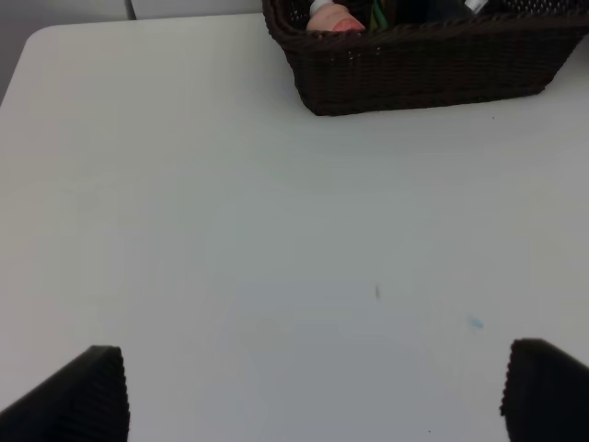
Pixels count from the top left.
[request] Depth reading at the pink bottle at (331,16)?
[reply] about 49.1 centimeters
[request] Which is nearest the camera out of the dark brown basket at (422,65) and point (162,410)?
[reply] point (162,410)
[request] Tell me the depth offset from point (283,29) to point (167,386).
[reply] about -6.6 centimeters
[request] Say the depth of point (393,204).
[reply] about 45.7 centimeters
